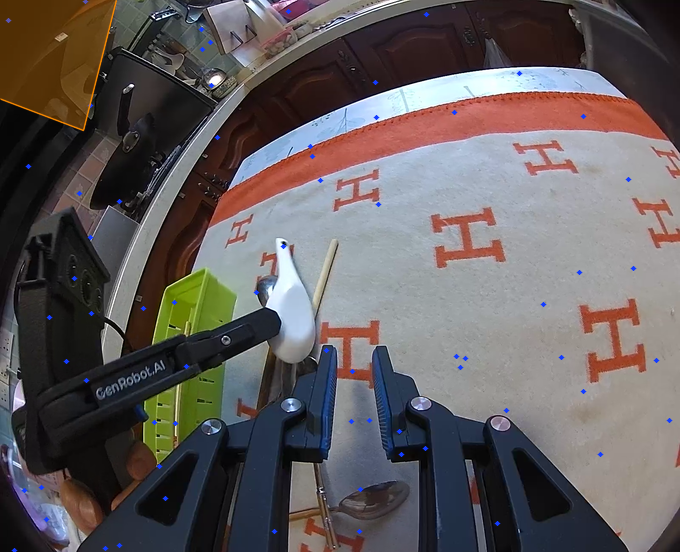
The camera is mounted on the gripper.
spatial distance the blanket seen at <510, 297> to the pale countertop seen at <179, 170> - 61cm
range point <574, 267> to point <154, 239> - 58cm
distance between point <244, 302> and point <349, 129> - 25cm
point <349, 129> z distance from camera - 30cm
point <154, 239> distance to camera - 38cm
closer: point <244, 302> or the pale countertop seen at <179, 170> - Point <244, 302>
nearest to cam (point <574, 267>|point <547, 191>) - Point <574, 267>
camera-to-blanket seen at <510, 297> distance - 13cm
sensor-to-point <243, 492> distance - 4cm
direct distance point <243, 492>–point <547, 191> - 23cm
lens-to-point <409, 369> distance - 15cm
